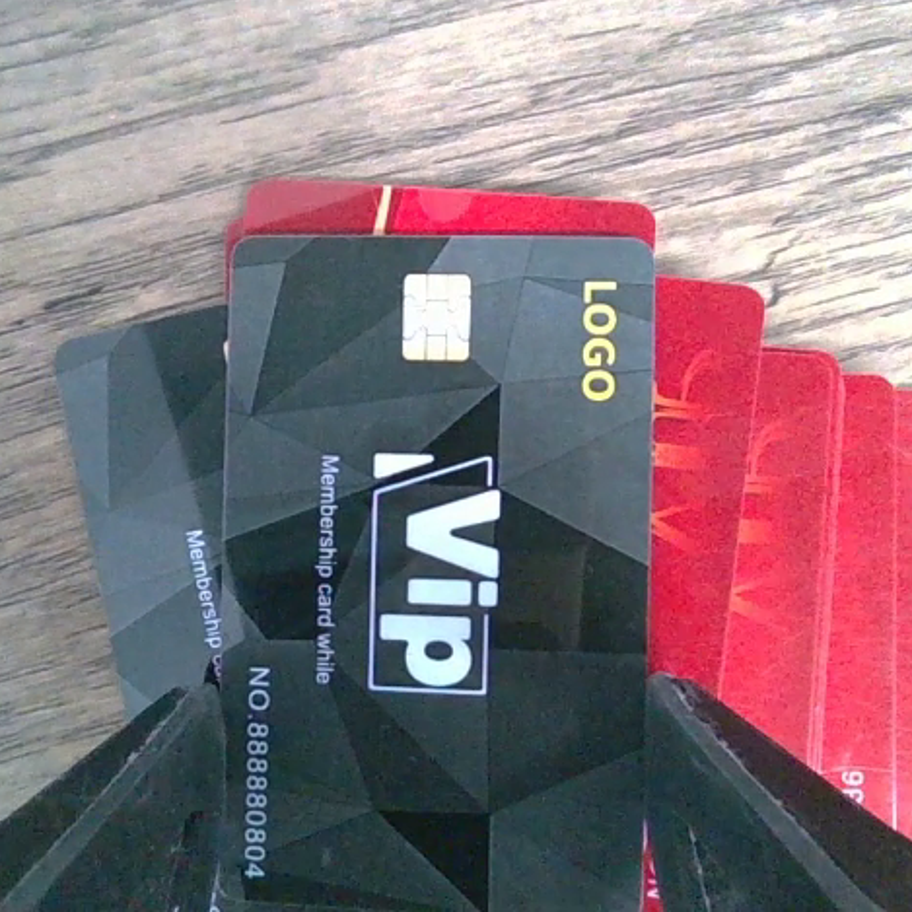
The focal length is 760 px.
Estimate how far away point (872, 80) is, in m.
0.11
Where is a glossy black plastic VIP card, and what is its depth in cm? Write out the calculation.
Pixel: (436, 524)
Edge pixels: (226, 572), (646, 577)
Size in the image = sqrt((646 - 226)^2 + (577 - 572)^2) = 420 px
Actual size ≈ 5.0 cm
Depth = focal length * actual size / size in the image = 760 * 5.0 / 420 = 9.0 cm
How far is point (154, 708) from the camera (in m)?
0.08
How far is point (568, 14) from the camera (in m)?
0.11
